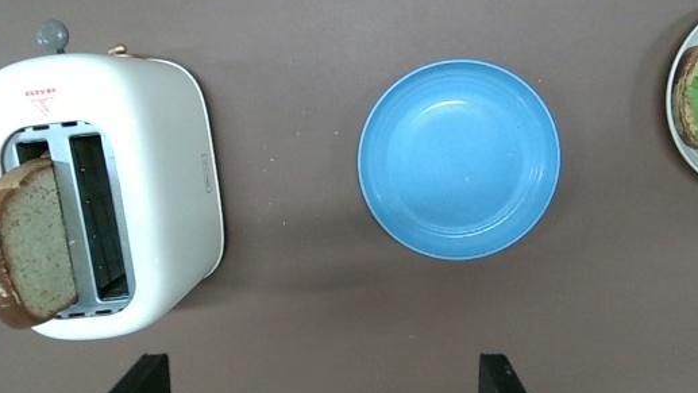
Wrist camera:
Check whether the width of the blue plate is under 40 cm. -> Yes
